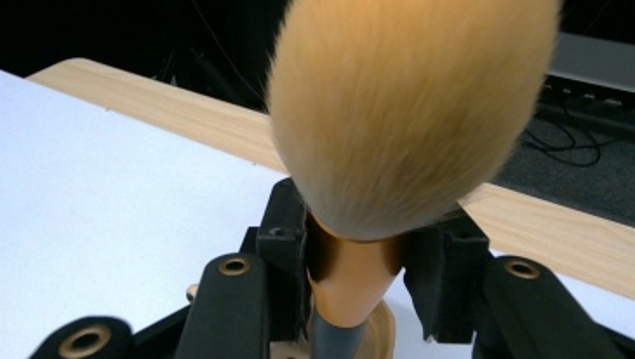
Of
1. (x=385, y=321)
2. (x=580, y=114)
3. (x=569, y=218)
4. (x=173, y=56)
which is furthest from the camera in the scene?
(x=580, y=114)

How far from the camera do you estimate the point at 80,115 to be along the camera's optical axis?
409 millimetres

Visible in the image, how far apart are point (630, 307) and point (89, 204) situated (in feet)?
1.36

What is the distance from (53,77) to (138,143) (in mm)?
244

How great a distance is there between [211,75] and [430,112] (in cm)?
145.0

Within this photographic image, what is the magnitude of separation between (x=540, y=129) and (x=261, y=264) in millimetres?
1818

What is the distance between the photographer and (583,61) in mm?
1299

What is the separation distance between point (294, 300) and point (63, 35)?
1.12 metres

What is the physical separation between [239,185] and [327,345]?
0.22 meters

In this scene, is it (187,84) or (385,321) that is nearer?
(385,321)

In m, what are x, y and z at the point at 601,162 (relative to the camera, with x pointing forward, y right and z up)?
(1.455, 1.101, 0.064)

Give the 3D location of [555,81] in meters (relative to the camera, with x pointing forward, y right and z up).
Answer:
(1.624, 1.033, 0.426)

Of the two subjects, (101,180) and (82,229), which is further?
(101,180)

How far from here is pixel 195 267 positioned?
0.27 metres

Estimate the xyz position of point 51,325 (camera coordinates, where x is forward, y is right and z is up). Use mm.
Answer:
(243, -172, -94)

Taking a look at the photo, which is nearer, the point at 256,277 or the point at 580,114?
the point at 256,277

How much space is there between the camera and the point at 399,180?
0.06 m

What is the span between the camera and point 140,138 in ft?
1.25

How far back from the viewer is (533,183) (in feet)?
4.57

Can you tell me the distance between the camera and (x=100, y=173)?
345 mm

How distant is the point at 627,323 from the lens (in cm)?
24.6

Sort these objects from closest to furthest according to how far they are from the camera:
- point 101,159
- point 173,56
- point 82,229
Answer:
1. point 82,229
2. point 101,159
3. point 173,56

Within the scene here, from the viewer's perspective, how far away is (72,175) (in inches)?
13.51
